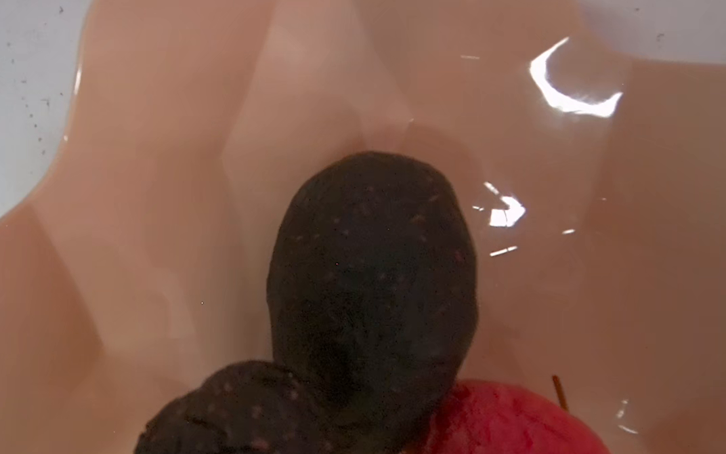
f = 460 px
Give me the depth of the surface at (485, 230). Measure in m. Return JSON.
=> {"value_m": 0.181}
Estimate the distance between the camera and the surface at (481, 50). Measure in m. Return JSON.
=> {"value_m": 0.156}
What's the as-the-crow-flies distance from the surface at (178, 359) to the surface at (481, 50), in m? Return JSON.
=> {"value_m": 0.132}
